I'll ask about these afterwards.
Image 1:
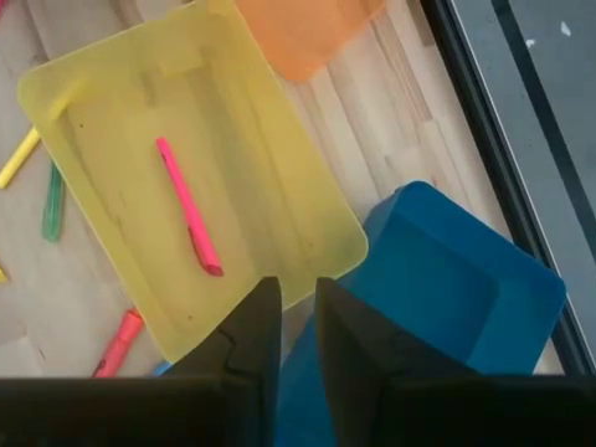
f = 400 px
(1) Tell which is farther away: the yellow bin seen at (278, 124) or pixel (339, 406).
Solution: the yellow bin seen at (278, 124)
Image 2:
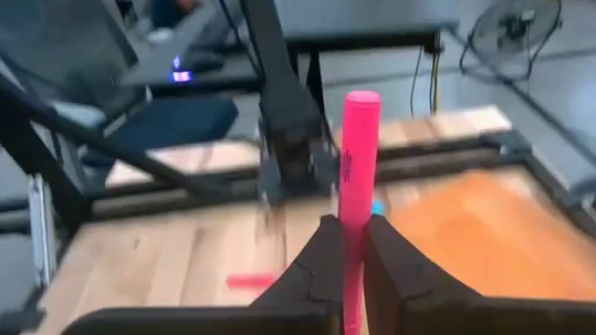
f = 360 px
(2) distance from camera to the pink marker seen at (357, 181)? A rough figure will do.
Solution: 95mm
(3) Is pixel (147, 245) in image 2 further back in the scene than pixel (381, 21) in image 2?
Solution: no
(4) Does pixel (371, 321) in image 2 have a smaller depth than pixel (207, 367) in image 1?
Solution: no
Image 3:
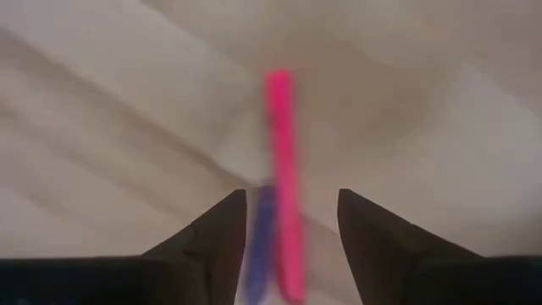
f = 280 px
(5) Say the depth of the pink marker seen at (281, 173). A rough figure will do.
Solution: 133mm
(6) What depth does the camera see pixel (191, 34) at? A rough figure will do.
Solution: 109mm
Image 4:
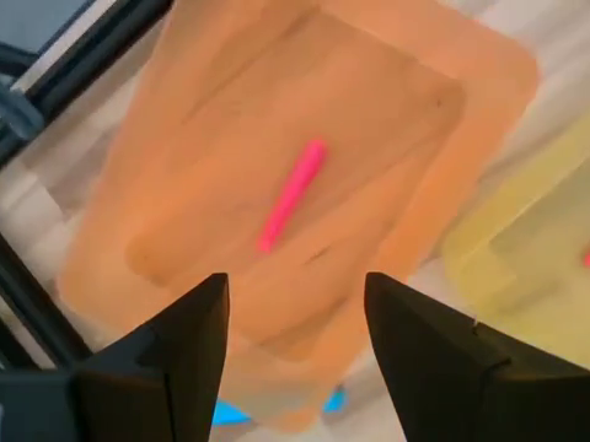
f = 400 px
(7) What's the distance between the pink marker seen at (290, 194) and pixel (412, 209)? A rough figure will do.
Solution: 85mm
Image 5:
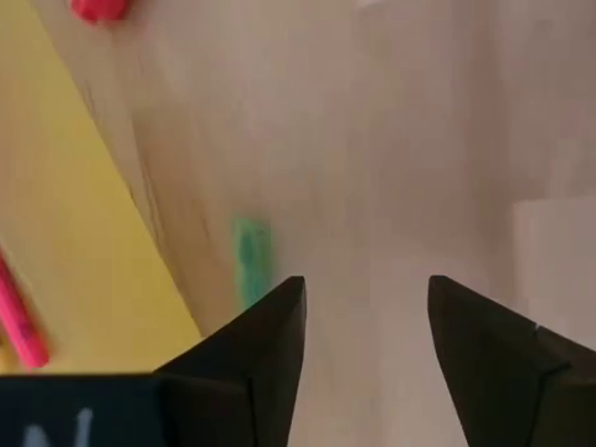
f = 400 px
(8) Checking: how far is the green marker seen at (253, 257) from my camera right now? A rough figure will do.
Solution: 167mm
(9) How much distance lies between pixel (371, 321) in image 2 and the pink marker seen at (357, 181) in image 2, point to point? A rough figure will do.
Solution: 35mm
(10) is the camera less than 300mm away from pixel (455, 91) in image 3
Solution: yes
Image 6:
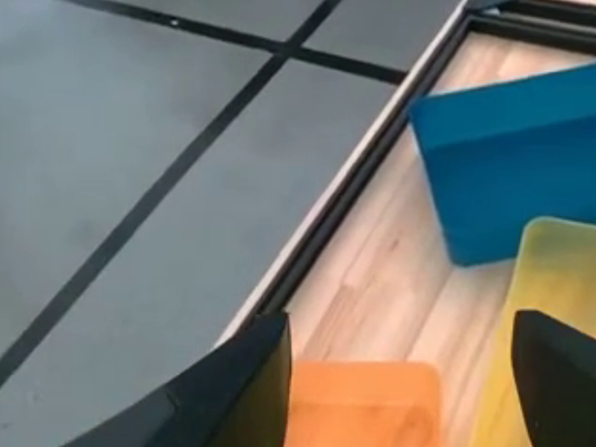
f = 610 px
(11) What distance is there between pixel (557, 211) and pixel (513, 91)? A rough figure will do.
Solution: 140mm
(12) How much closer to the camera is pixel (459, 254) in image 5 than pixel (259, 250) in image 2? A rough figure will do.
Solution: 355mm
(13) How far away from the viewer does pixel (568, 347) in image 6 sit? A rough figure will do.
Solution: 83mm
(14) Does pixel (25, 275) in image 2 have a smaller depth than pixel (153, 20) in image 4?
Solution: no
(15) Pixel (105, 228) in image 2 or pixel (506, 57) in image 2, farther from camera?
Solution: pixel (506, 57) in image 2
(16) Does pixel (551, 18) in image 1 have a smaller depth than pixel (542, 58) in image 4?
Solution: no
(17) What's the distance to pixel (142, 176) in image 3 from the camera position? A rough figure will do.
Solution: 148mm
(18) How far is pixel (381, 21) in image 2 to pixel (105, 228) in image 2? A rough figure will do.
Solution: 657mm
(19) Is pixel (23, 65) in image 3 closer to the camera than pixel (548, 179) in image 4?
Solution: yes
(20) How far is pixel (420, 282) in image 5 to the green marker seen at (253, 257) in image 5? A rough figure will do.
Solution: 69mm
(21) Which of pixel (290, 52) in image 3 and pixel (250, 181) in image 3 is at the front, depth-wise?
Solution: pixel (290, 52) in image 3
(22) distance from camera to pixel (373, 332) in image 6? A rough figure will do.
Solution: 570mm
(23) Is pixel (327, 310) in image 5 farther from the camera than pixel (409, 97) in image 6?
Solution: no
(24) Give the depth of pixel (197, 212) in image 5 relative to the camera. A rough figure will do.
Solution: 167mm
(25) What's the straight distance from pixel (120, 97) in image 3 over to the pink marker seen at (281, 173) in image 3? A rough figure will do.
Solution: 83mm
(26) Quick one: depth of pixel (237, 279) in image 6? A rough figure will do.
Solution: 1730mm
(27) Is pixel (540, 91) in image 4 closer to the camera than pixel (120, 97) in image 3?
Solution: no
